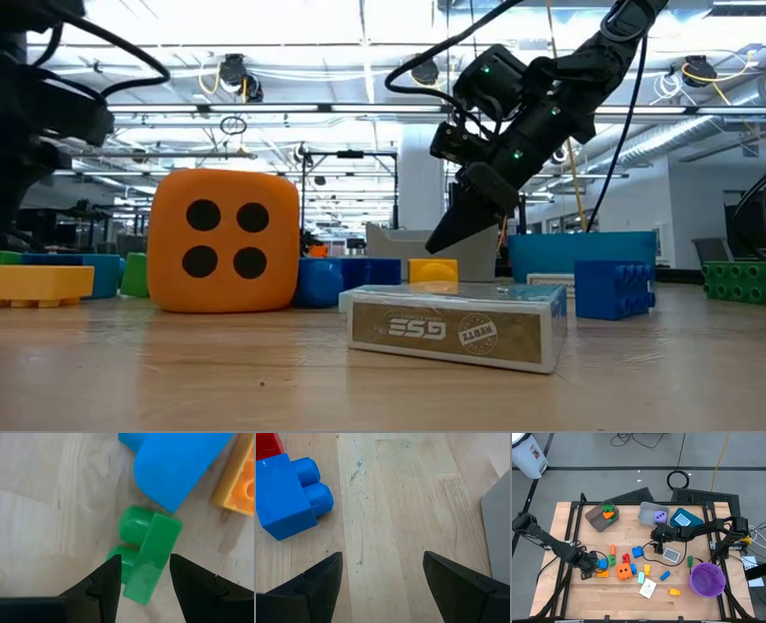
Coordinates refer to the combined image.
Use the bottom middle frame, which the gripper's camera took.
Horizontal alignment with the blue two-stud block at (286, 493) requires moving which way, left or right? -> Left.
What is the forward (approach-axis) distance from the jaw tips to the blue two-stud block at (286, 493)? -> 4 centimeters.
